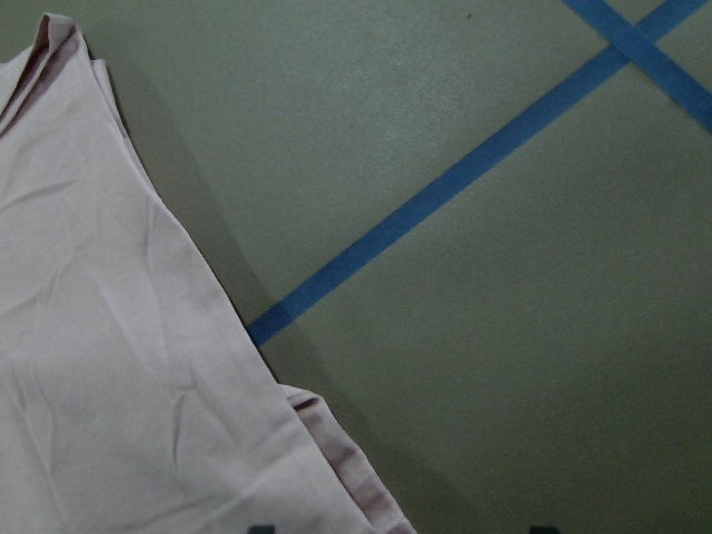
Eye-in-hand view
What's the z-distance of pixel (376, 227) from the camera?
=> around 199 mm
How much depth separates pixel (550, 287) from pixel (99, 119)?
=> around 70 mm
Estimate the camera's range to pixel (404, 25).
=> around 216 mm
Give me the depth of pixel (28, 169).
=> around 254 mm
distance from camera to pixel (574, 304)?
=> around 173 mm
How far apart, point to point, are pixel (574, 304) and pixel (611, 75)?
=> around 86 mm
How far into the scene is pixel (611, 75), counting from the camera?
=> around 186 mm
